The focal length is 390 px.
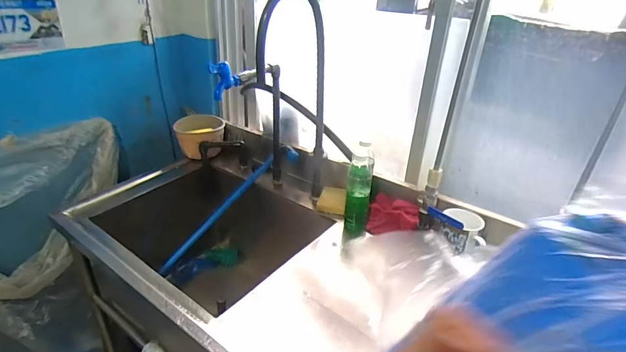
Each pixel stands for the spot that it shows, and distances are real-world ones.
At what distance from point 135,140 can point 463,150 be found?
1.11 m

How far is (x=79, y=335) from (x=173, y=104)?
2.686 feet

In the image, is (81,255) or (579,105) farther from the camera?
(81,255)

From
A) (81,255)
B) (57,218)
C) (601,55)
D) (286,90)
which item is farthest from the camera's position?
(286,90)

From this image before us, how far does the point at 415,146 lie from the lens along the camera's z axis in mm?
1059

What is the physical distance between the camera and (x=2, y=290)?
100.5cm

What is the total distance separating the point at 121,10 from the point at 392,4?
999 mm

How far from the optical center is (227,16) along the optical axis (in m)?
1.29

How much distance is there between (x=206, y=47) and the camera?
4.270ft

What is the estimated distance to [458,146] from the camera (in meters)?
1.01

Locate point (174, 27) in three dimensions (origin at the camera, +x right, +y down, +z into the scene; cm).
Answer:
(-45.7, -48.6, 126.5)

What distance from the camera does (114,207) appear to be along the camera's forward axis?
1082 millimetres

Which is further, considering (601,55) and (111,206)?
(111,206)

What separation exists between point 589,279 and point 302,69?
120.3cm

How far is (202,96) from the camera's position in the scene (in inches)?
53.72

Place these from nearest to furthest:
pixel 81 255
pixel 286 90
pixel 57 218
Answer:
pixel 57 218, pixel 81 255, pixel 286 90

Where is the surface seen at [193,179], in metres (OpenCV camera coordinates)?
(-0.385, 0.011, 1.233)

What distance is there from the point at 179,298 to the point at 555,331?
0.68 m

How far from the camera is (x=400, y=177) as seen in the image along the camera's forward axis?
117.3cm

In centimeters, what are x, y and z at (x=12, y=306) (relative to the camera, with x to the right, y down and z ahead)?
(-86.2, 37.4, 105.6)

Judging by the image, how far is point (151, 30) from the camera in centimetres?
120.6

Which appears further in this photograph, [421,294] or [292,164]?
[292,164]

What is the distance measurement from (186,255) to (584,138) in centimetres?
115.6
